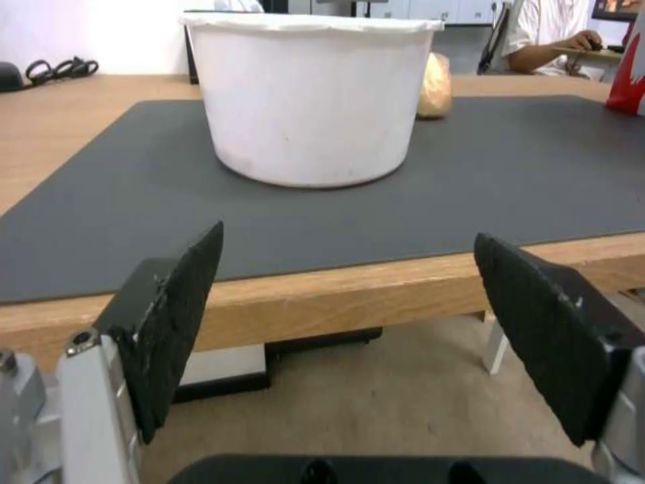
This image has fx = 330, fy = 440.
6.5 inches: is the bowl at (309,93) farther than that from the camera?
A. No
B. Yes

B.

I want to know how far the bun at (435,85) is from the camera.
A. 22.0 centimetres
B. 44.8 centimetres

B.

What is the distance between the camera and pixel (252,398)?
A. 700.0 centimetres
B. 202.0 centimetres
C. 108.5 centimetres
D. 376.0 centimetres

C.

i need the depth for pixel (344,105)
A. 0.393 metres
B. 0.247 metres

B.

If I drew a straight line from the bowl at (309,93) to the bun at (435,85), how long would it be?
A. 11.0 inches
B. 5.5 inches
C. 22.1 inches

A.

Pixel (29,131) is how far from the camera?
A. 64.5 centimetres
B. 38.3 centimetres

B.

